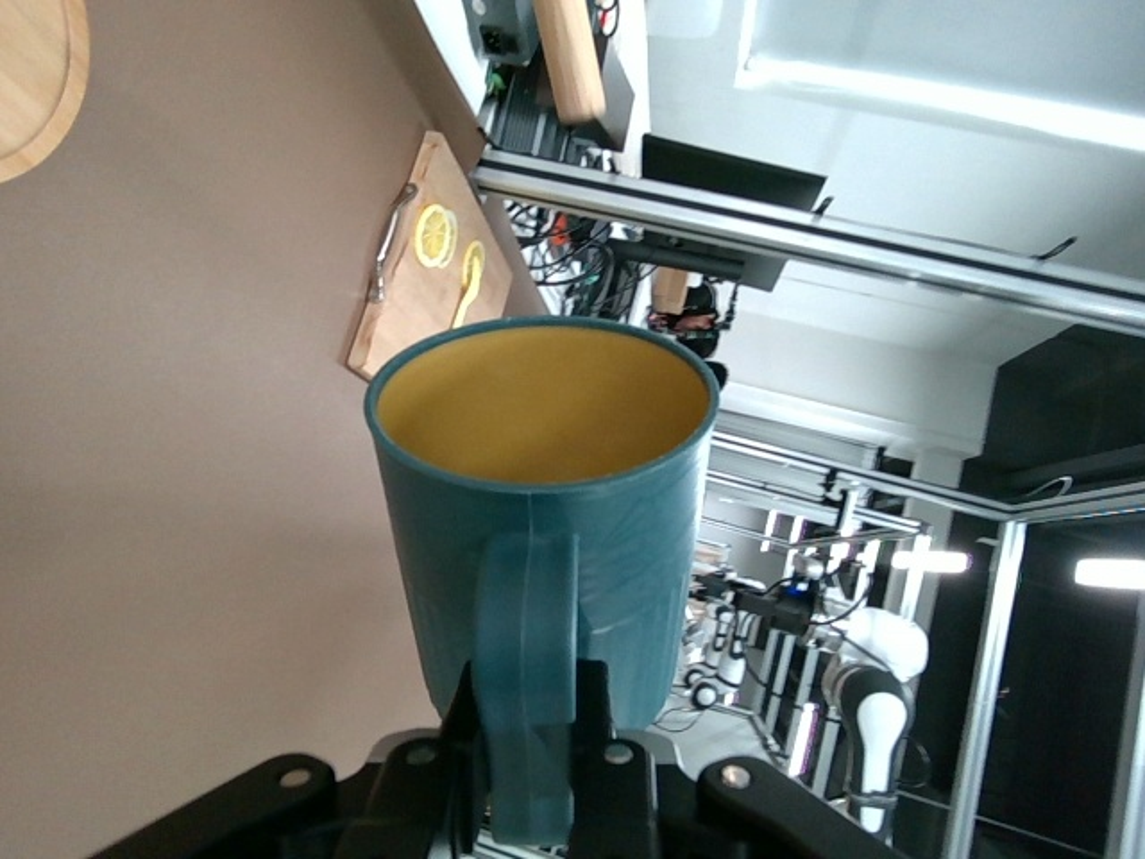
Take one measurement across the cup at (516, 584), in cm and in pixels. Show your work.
Actual size ≈ 6.6 cm
Edges: (408, 608), (693, 545)
Size in pixels = √((693 - 408)² + (608 - 545)²) = 292 px
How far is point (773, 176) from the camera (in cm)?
116.5
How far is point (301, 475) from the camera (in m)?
0.59
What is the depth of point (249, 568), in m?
0.55
